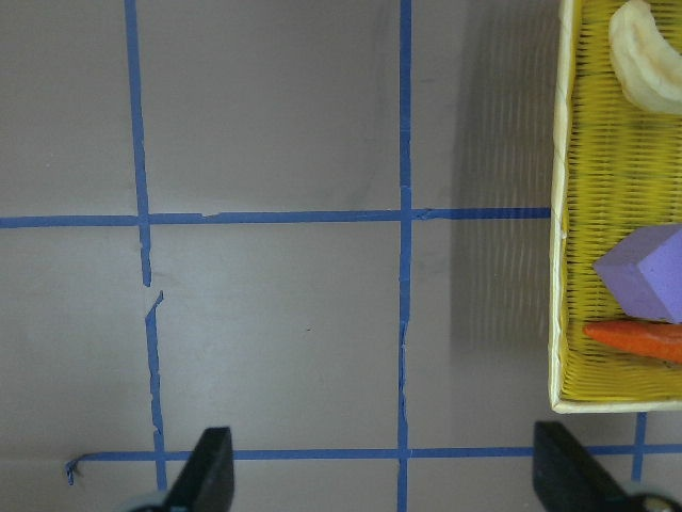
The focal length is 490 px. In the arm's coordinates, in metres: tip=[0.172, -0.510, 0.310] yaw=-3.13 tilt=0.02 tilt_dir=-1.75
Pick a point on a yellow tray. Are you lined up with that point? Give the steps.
Yellow tray: at (559, 213)
Spot straight below the gripper: (357, 291)
Offset right in the picture ~ 0.158 m
Offset up in the picture ~ 0.069 m
Picture right, in the arm's axes = (cos(yaw), sin(yaw)) = (cos(-3.13), sin(-3.13)) = (-1.000, -0.012)
Picture up, in the arm's axes = (-sin(yaw), cos(yaw)) = (0.012, -1.000)
Move = offset right * picture right + offset up * picture up = 0.158 * (-1.000, -0.012) + 0.069 * (0.012, -1.000) = (-0.157, -0.071) m
Goal = tip + move = (0.172, -0.510) + (-0.157, -0.071) = (0.015, -0.581) m
Length of the move = sqrt((-0.157)**2 + (-0.071)**2) = 0.172 m
Lined up (within 0.02 m)? 0.172 >= 0.02, so no
